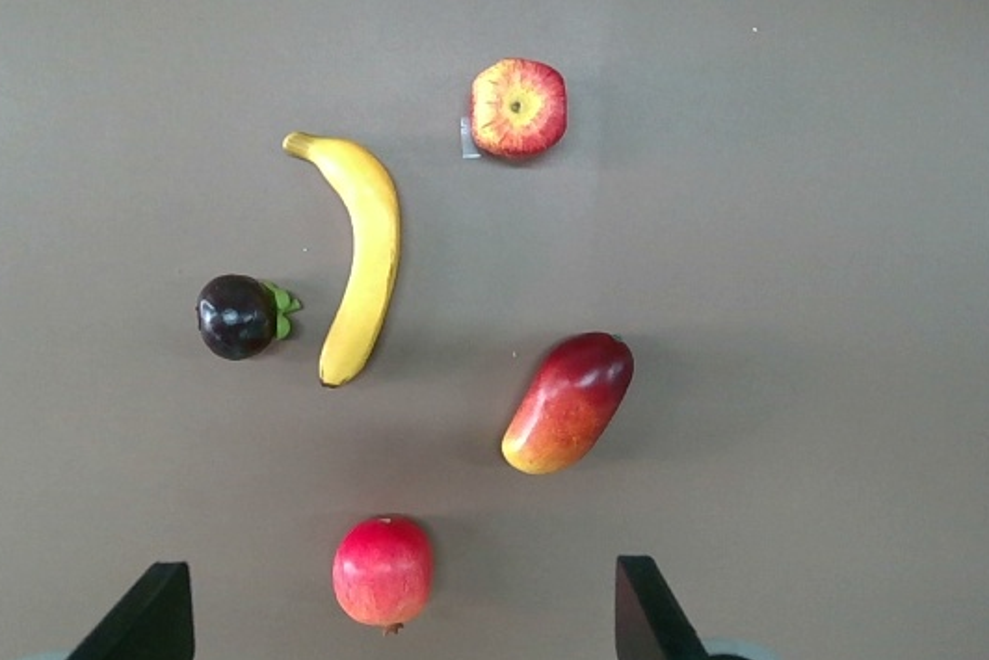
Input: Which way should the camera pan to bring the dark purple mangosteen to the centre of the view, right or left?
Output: left
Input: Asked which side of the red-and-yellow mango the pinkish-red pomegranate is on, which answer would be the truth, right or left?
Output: left
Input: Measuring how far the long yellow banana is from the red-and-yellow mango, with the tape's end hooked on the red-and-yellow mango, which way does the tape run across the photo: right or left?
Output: left
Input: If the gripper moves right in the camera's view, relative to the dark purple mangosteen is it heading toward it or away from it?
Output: away from it
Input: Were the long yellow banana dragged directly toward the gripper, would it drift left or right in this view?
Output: right
